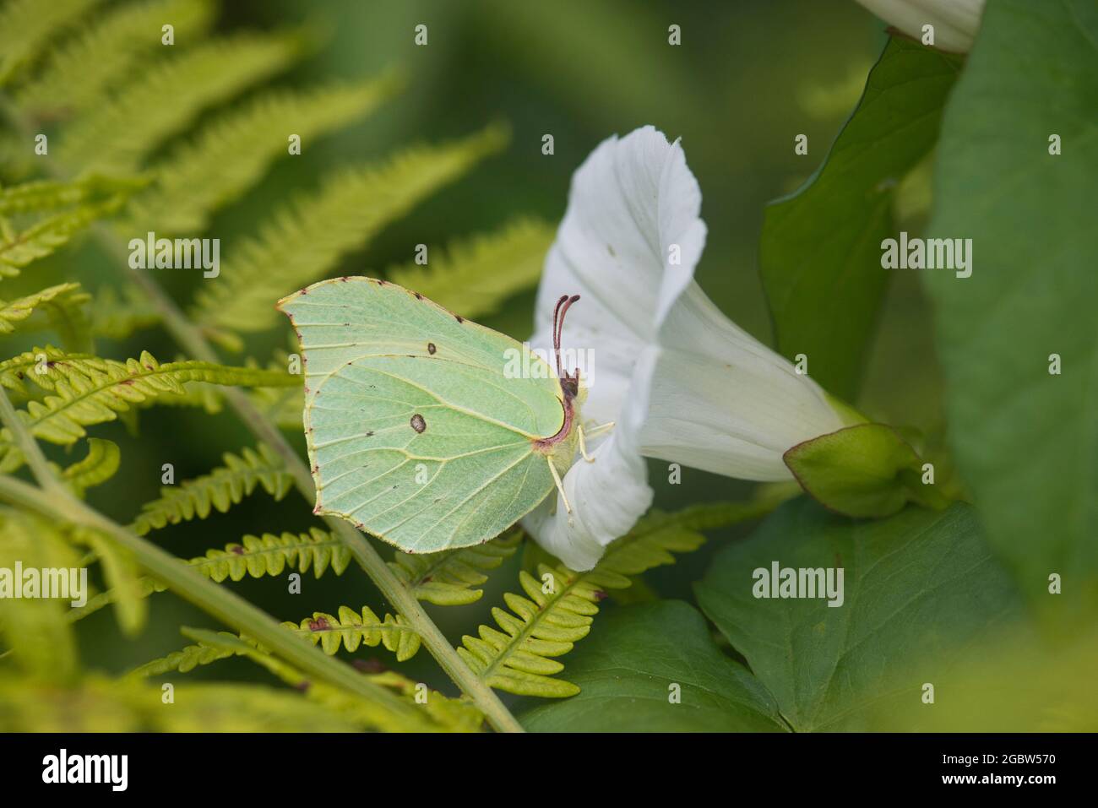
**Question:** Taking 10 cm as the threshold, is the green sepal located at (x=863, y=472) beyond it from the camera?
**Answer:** yes

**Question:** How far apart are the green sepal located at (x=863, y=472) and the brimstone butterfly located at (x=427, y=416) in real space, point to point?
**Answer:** Around 5.3 cm, point to point.

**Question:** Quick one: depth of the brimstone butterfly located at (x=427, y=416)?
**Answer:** Looks like 18.3 cm.

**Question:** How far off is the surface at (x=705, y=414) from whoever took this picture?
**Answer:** The camera is 17.1 cm from the surface at (x=705, y=414).

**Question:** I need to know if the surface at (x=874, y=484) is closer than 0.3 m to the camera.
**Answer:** yes

